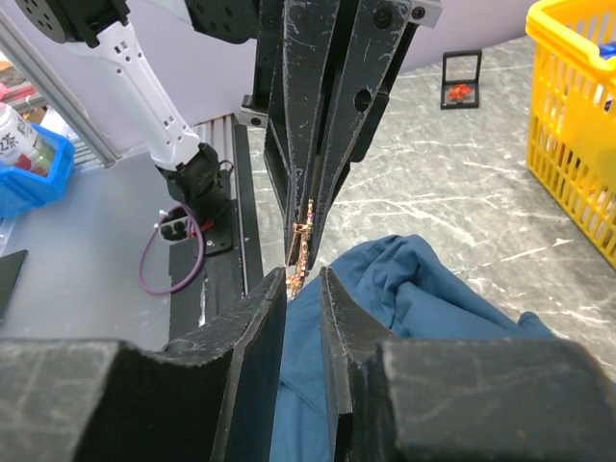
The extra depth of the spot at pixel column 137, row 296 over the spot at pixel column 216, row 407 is 21.9 inches.
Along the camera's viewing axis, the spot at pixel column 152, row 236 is 27.0 inches out.
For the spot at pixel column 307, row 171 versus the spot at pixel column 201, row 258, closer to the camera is the spot at pixel column 307, row 171.
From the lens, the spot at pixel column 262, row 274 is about 23.1 inches away.
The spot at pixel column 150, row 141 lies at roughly 20.7 inches from the camera.
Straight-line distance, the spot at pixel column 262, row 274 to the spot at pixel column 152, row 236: 9.6 inches.
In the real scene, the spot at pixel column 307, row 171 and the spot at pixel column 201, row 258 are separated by 19.2 inches, point to point.
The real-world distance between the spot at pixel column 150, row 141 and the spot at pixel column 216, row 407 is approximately 21.2 inches.
